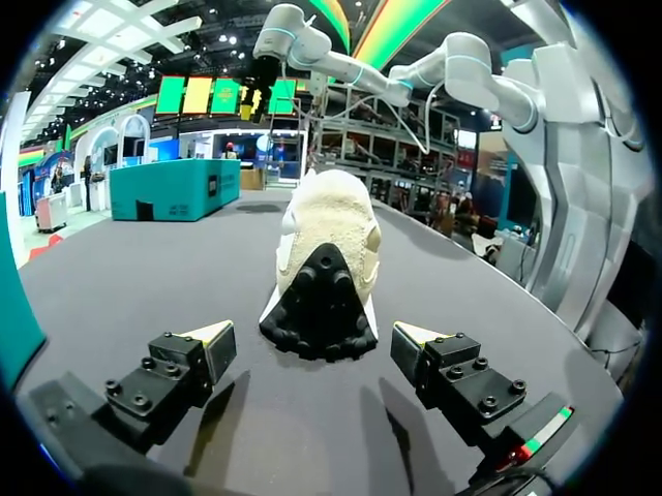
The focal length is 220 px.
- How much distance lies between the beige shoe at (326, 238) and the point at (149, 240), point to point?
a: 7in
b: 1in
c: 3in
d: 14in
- d
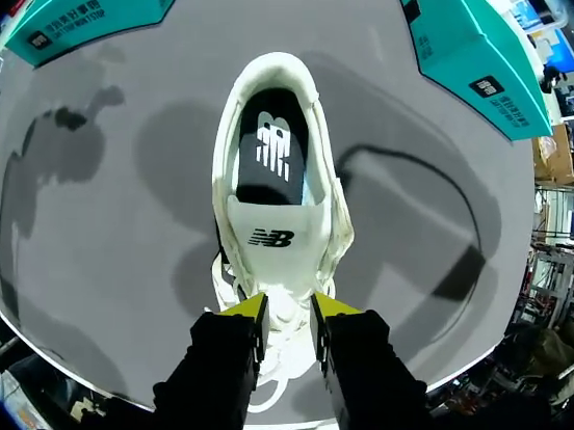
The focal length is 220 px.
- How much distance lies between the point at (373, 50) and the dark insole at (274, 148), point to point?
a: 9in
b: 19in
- a
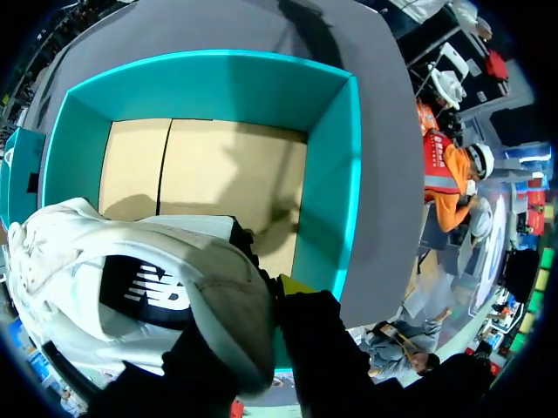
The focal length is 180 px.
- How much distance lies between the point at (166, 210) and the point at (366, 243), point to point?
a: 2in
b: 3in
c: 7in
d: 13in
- d
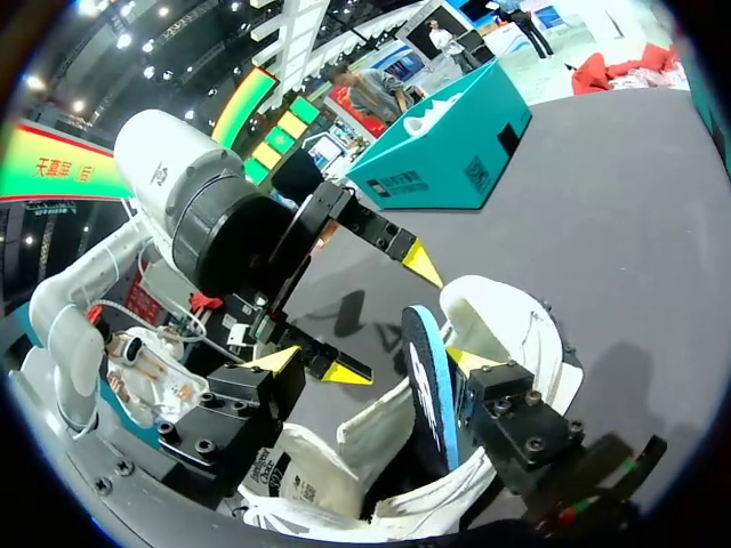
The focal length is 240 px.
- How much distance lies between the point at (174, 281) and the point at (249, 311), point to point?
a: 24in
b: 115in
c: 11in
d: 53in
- b
